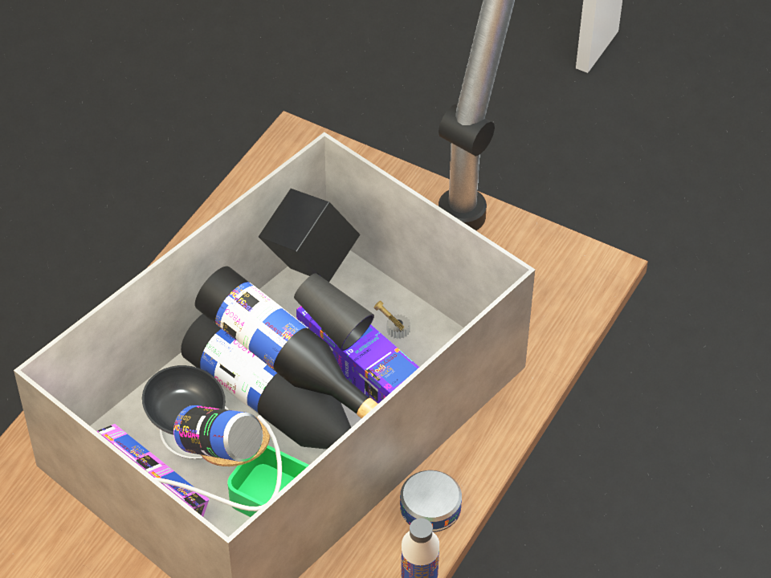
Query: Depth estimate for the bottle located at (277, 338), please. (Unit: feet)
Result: 8.4
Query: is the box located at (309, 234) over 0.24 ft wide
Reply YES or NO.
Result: YES
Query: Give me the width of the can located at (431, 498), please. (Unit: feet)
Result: 0.3
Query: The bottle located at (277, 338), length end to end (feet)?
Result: 1.0
